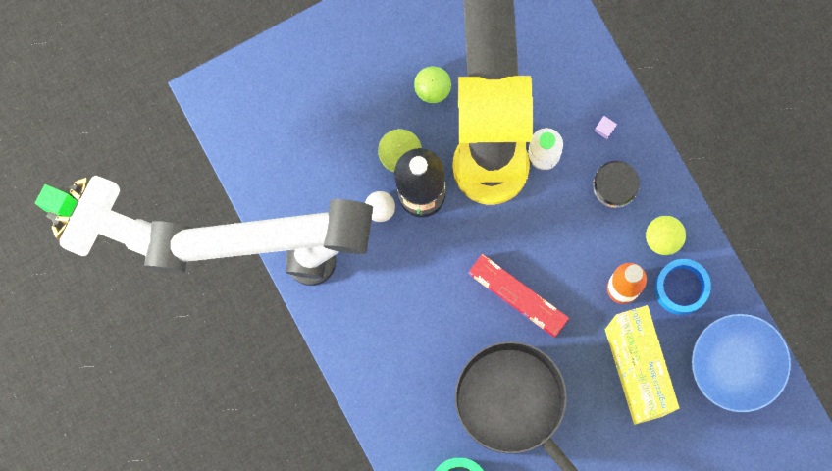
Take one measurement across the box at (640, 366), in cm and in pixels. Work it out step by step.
Actual size ≈ 18.7 cm
Opposite edges: (624, 312), (656, 417)
Size in the image = sqrt((656 - 624)^2 + (417 - 312)^2) = 110 px
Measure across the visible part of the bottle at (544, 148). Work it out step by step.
Actual size ≈ 5.7 cm
Opposite edges: (530, 145), (560, 152)
Size in the image = sqrt((560 - 530)^2 + (152 - 145)^2) = 31 px
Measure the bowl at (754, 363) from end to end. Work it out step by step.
Actual size ≈ 17.7 cm
Opposite edges: (692, 363), (790, 363)
Size in the image = 790 - 692 = 98 px
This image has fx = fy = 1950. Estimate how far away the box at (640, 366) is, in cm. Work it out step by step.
Distance from the camera = focal length * actual size / size in the image = 1950 * 18.7 / 110 = 331.5 cm
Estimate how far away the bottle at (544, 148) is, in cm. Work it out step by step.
Distance from the camera = focal length * actual size / size in the image = 1950 * 5.7 / 31 = 358.5 cm
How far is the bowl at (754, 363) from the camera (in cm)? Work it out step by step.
Distance from the camera = focal length * actual size / size in the image = 1950 * 17.7 / 98 = 352.2 cm
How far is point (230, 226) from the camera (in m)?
3.186
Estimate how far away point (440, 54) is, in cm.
370.0
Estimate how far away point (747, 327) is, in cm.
358.5
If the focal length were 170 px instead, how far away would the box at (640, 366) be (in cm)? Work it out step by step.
Distance from the camera = focal length * actual size / size in the image = 170 * 18.7 / 110 = 28.9 cm
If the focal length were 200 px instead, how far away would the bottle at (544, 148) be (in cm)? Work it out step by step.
Distance from the camera = focal length * actual size / size in the image = 200 * 5.7 / 31 = 36.8 cm
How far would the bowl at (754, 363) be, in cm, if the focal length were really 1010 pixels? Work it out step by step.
Distance from the camera = focal length * actual size / size in the image = 1010 * 17.7 / 98 = 182.4 cm
